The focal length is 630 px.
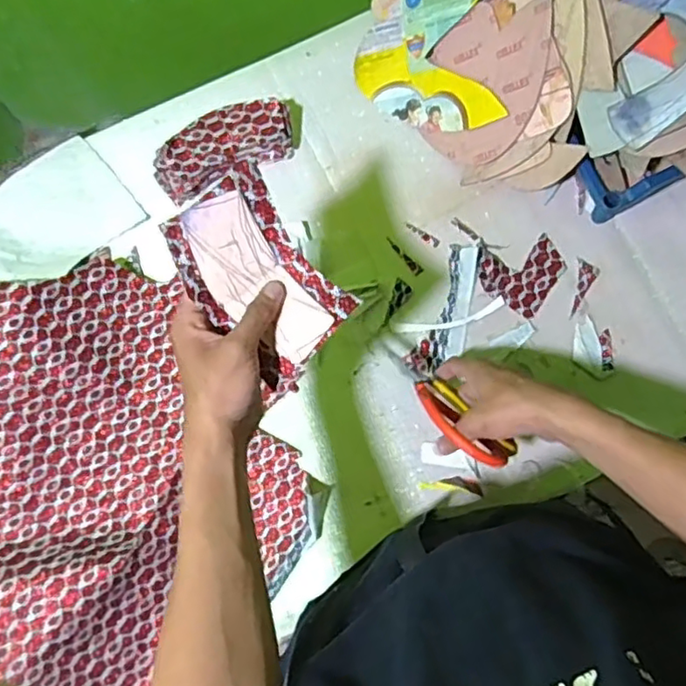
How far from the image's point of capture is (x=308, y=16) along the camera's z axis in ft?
3.871

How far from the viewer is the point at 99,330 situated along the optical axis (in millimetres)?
670

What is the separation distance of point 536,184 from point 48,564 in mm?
620

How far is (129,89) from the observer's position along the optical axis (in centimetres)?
138.1

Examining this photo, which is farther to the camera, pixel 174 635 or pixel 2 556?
pixel 2 556

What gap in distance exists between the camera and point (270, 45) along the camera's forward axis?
1.239 m

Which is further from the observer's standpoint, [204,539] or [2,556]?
[2,556]

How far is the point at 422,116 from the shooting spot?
0.718 m

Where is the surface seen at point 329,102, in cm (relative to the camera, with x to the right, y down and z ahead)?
(-1.6, -28.0, 74.3)

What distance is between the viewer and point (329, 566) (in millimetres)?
642

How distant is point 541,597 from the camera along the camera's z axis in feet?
1.154

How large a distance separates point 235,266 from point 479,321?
1.040ft

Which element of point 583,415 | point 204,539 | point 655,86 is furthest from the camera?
point 655,86

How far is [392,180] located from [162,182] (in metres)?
0.258

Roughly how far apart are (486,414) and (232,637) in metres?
0.271

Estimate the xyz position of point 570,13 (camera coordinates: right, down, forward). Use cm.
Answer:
(22.6, -32.7, 62.6)

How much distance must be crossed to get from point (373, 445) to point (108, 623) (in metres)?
0.311

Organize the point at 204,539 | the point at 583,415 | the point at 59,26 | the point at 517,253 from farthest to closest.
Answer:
the point at 59,26, the point at 517,253, the point at 583,415, the point at 204,539

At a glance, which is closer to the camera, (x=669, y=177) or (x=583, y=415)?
(x=583, y=415)

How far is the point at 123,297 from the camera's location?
68.7 cm

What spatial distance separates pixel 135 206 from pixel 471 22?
42.2 centimetres

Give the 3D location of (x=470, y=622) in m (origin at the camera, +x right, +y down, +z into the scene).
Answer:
(0.072, 0.158, 0.352)

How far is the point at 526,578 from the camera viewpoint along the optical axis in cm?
37.0
